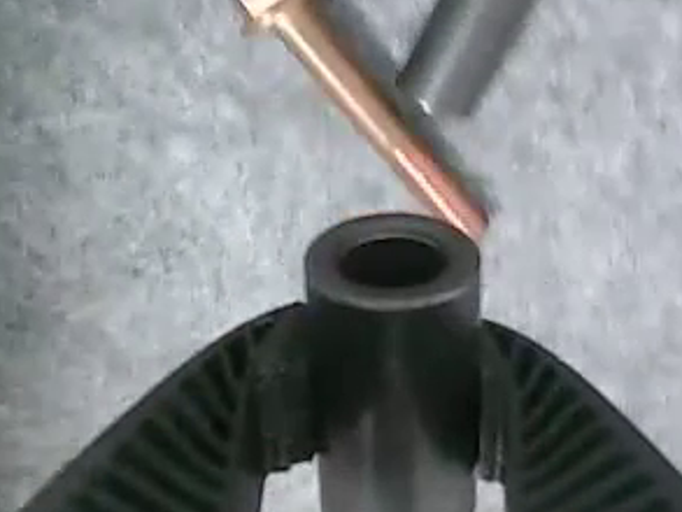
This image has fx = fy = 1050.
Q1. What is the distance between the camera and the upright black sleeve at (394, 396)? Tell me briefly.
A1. I'd estimate 11.2 centimetres.

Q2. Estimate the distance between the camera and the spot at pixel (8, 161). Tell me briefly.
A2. 24.5 centimetres or so.

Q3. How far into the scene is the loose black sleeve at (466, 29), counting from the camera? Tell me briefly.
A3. Approximately 20.4 centimetres.

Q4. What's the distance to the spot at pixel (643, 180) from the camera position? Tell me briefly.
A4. Somewhere near 22.7 centimetres.

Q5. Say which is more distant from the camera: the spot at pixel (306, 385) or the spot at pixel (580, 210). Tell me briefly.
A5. Farther: the spot at pixel (580, 210)

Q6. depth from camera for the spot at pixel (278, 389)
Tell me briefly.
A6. I'd estimate 11.7 centimetres.

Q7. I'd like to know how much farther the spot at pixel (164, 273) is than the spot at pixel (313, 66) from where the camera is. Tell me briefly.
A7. Around 3.4 centimetres deeper.

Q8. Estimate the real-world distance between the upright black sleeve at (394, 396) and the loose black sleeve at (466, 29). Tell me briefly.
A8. Just about 11.1 centimetres.

